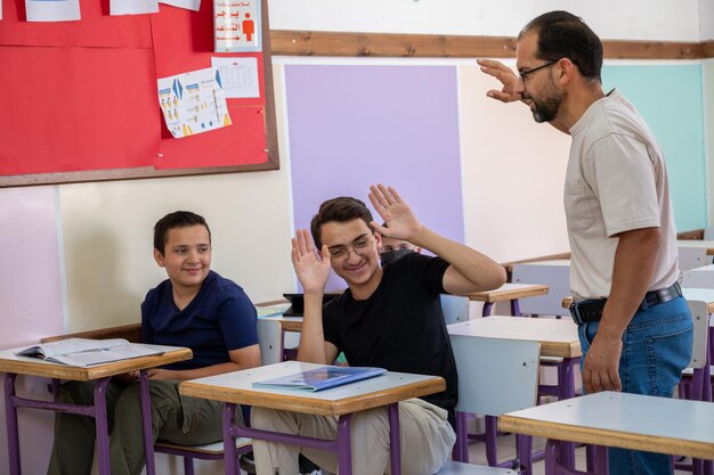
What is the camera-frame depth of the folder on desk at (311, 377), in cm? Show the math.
Edge pixels: (252, 385), (386, 370)
Actual size across the line of sight ≈ 33.5 cm
Apparent size = √((386 - 252)² + (385 - 370)²) = 135 px
Focal length ≈ 1080 px
Depth = focal length × actual size / apparent size = 1080 × 33.5 / 135 = 268.0 cm
